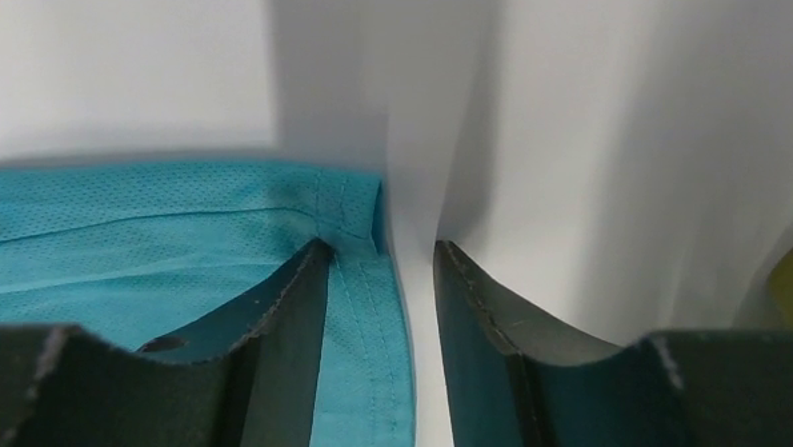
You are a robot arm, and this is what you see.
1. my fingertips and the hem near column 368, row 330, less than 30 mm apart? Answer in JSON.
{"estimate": false}
